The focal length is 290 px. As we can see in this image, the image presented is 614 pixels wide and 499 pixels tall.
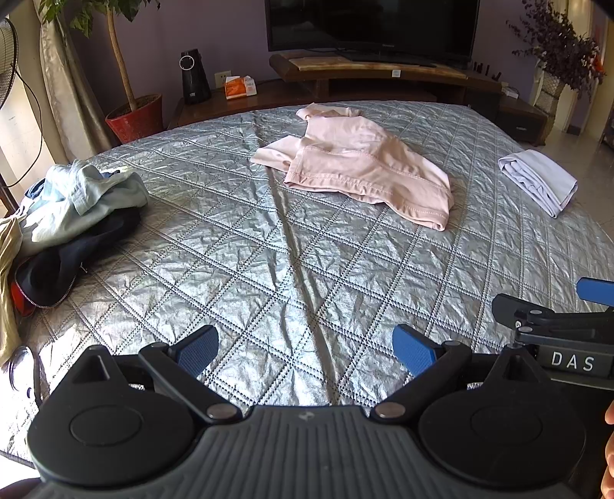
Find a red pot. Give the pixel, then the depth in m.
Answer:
[134,116], 0.840 m

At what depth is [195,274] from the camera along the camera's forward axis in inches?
12.05

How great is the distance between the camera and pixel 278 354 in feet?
0.811

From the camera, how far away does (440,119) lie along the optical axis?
1.908ft

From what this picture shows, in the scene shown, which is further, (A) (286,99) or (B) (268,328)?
(A) (286,99)

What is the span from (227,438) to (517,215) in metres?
0.487

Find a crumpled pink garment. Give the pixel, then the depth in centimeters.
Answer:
[357,164], 38.3 centimeters

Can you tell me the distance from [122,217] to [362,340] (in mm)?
338

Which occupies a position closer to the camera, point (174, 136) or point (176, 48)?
point (174, 136)

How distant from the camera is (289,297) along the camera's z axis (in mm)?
285

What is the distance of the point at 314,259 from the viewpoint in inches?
12.40

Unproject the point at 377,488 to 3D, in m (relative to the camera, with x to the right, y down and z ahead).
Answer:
(0.013, 0.040, 0.037)

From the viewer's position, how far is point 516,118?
123.7cm

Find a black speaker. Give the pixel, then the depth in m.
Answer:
(194, 76), 0.974 m

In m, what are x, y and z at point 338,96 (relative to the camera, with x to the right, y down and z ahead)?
(0.134, -0.659, 1.005)

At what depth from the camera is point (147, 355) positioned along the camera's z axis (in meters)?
0.083

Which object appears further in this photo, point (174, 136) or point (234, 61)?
point (234, 61)

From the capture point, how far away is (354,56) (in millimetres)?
996

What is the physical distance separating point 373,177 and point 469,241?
15.5cm

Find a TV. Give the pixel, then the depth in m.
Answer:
(372,23), 0.904 m

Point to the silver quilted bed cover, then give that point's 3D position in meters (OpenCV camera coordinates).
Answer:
(269,269), at (-0.039, 0.009, 0.308)

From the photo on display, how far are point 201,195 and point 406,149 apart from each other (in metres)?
0.332

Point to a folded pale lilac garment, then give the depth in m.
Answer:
[537, 180], 0.377 m
